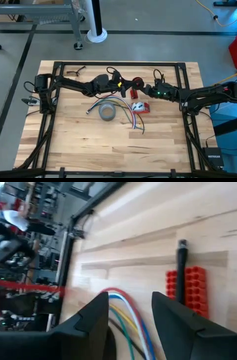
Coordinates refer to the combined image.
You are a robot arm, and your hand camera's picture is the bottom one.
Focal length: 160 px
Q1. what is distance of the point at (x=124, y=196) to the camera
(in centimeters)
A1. In camera coordinates, the point at (x=124, y=196) has a depth of 36.9 cm.

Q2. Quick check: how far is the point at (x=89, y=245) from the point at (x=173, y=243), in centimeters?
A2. The real-world distance between the point at (x=89, y=245) and the point at (x=173, y=243) is approximately 32.7 cm.

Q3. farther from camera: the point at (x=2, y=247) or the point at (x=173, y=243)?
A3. Of the point at (x=2, y=247) and the point at (x=173, y=243), the one with the larger depth is the point at (x=173, y=243).

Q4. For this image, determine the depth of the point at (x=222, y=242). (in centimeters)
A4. The point at (x=222, y=242) is at a depth of 17.2 cm.

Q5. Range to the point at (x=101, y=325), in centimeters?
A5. The point at (x=101, y=325) lies at roughly 7.5 cm from the camera.

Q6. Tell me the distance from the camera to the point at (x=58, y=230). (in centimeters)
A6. The camera depth at the point at (x=58, y=230) is 436.7 cm.

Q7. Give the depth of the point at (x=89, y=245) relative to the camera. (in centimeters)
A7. The estimated depth of the point at (x=89, y=245) from the camera is 50.2 cm.

